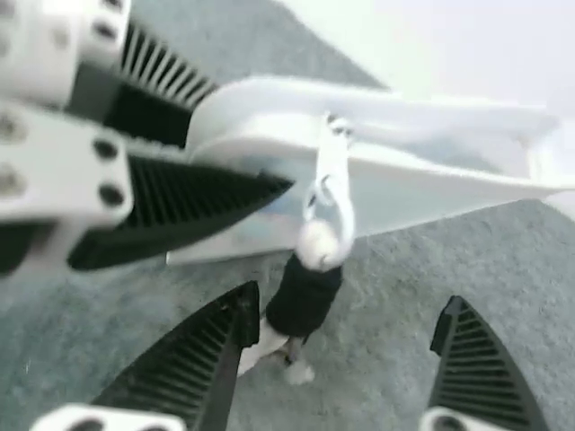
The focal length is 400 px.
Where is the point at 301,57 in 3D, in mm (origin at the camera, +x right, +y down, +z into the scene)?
(6, -172, 440)

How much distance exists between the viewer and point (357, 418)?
0.251 metres

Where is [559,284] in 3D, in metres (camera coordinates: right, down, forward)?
(0.242, 0.062, 0.373)

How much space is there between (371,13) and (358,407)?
393 mm

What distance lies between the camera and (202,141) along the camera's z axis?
132mm

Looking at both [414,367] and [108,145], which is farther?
[414,367]

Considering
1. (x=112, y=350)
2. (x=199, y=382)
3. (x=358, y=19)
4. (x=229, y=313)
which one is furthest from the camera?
(x=358, y=19)

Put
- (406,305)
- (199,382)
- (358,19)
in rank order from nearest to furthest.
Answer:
1. (199,382)
2. (406,305)
3. (358,19)

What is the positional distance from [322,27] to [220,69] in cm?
15.8

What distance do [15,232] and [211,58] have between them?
353 millimetres

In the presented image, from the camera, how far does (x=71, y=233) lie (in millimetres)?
86

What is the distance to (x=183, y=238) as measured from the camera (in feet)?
0.352

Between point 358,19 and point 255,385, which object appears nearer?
point 255,385

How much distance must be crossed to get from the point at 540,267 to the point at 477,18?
0.797 ft

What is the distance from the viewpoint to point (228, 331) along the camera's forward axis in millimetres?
107

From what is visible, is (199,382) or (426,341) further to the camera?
(426,341)

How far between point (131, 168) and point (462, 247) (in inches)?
12.70

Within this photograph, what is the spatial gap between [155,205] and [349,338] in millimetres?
209

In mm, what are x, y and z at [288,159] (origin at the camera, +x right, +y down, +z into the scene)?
(-2, -19, 133)

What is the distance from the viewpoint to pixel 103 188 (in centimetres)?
8.8

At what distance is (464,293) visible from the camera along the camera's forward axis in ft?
1.083

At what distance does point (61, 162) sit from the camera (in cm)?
8.2

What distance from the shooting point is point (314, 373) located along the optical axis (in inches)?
10.16
